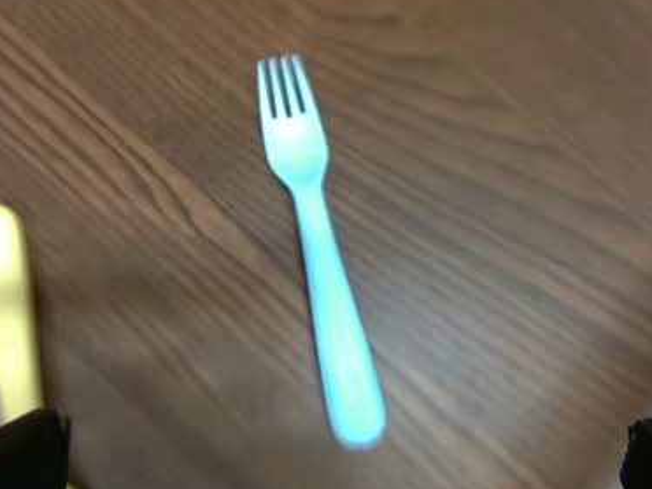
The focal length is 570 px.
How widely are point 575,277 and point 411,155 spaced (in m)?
0.090

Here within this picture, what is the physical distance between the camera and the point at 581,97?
0.262m

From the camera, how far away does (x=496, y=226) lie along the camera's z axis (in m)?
0.246

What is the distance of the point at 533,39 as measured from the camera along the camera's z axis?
0.266 m

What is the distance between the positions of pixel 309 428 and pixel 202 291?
0.068 metres

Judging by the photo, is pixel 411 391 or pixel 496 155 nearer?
pixel 411 391

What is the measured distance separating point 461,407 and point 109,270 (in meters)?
0.151

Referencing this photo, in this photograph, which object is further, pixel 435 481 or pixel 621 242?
pixel 621 242

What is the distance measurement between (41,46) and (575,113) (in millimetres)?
238

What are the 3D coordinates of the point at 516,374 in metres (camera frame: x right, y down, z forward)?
(0.079, 0.054, 0.234)

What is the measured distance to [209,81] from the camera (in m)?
0.246

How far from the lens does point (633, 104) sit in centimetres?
26.4

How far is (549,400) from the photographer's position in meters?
0.233

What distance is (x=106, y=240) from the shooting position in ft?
0.753

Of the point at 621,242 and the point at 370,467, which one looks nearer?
the point at 370,467

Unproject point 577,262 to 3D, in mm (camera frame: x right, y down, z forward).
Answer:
(111, 8, 246)

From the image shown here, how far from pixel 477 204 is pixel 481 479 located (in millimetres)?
114

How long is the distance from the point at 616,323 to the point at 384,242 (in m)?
0.108

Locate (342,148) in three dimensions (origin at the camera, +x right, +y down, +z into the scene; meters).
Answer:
(0.007, -0.042, 0.246)

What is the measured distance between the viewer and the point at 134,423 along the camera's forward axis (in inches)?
8.57

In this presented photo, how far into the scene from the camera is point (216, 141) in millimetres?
241
